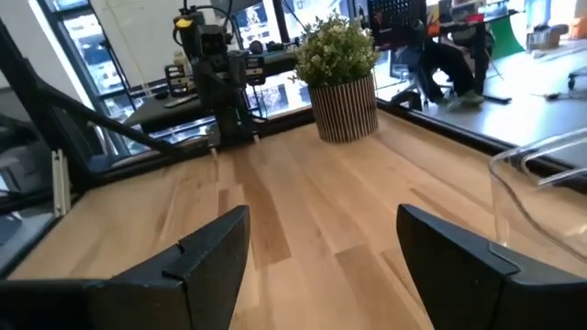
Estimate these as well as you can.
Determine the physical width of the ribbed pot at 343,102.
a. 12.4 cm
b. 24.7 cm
a

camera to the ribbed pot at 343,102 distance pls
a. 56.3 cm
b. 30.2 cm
a

